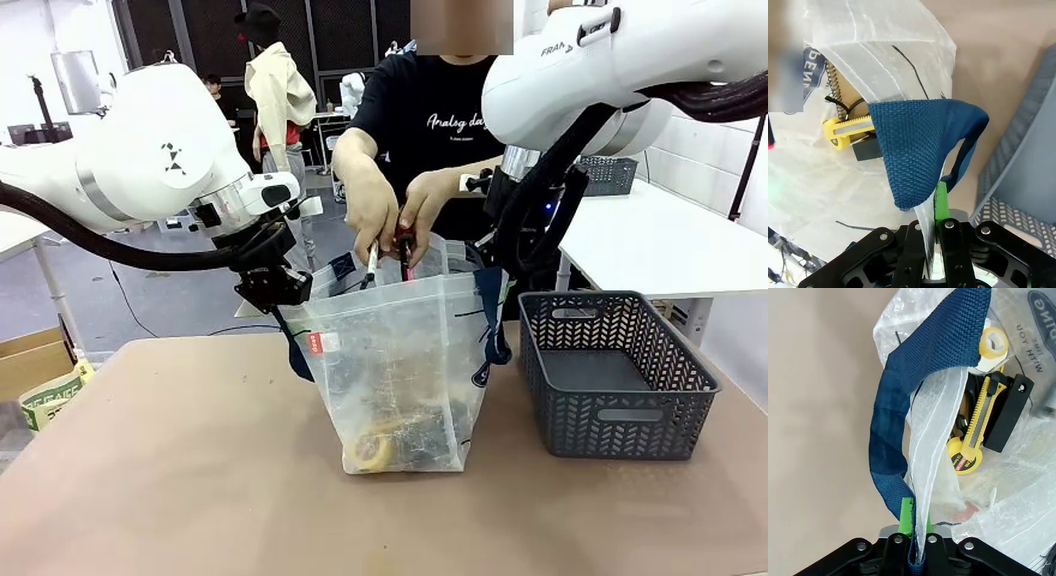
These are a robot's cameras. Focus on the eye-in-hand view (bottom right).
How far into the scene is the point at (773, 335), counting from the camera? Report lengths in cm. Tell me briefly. Looks like 32.8 centimeters.
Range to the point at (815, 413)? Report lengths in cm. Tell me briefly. 35.8 centimeters, roughly.
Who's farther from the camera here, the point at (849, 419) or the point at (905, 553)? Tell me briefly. The point at (849, 419) is deeper.
